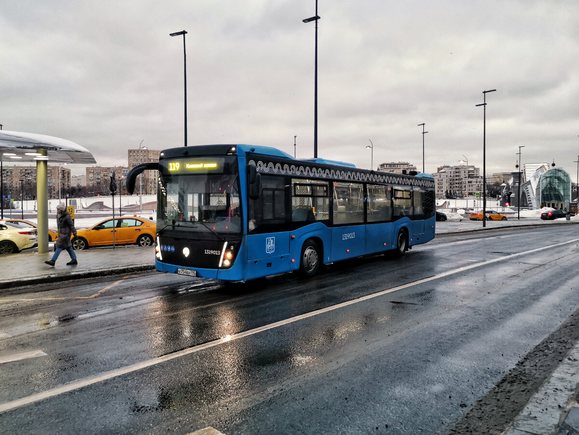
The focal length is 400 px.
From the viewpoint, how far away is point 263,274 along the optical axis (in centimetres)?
893

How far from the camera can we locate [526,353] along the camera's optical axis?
5188mm

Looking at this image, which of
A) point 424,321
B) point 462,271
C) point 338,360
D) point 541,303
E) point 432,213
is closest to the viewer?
point 338,360

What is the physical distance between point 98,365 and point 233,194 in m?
4.36

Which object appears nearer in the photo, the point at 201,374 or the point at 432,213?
the point at 201,374

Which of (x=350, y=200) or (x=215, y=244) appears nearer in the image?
(x=215, y=244)

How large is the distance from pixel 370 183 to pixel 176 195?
21.7 ft

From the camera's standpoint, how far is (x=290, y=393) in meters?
4.03

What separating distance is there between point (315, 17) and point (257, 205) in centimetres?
1387

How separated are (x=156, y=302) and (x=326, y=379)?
15.3 ft

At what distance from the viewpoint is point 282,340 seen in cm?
562

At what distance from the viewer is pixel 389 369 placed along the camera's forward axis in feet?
15.1

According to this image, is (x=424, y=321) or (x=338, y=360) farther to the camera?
(x=424, y=321)

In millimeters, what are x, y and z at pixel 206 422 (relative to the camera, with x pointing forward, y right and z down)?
(3469, -713, 1756)

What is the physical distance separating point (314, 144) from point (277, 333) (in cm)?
1464

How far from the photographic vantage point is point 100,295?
8648 mm

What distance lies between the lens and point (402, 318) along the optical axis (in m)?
6.71

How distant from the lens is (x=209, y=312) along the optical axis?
7160mm

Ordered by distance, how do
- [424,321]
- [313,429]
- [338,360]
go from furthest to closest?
[424,321] > [338,360] > [313,429]

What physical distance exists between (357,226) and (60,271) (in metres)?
8.41

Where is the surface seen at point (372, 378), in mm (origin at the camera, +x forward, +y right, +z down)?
(4383, 896, 1738)

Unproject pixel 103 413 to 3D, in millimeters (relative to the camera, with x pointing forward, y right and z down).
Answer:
(3609, -1663, 1749)

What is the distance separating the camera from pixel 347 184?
1188 centimetres
